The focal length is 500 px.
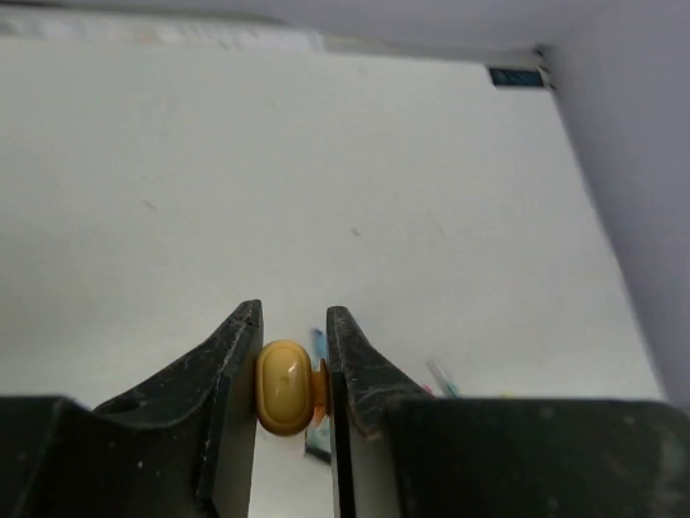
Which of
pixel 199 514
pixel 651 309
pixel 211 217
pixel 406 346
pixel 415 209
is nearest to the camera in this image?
pixel 199 514

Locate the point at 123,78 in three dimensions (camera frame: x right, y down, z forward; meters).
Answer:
(-0.210, -0.171, 0.461)

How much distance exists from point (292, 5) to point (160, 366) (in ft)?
1.297

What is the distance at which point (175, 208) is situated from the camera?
1.469 ft

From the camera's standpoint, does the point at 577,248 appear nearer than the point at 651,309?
Yes

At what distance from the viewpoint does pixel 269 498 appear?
415 mm

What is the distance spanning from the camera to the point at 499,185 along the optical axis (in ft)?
2.108

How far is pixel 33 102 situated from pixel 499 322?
518mm

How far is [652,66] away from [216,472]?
78.4cm

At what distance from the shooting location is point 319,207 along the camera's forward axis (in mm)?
516

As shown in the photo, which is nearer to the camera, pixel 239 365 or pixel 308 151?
pixel 239 365

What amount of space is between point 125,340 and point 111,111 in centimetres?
21.0

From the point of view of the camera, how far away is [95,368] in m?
0.383

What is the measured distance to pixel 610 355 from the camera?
64.6 cm

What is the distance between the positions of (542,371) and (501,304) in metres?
0.091

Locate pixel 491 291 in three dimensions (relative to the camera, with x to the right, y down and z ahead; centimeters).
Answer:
(16.8, 3.8, 58.7)

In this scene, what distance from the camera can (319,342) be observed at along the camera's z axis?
467mm

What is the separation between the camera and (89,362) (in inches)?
15.06

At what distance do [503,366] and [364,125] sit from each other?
311 mm

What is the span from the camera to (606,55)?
2.369 ft

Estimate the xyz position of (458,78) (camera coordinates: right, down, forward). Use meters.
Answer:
(0.149, -0.238, 0.668)

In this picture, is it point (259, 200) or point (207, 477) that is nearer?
point (207, 477)

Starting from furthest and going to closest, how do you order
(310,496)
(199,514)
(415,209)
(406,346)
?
1. (415,209)
2. (406,346)
3. (310,496)
4. (199,514)
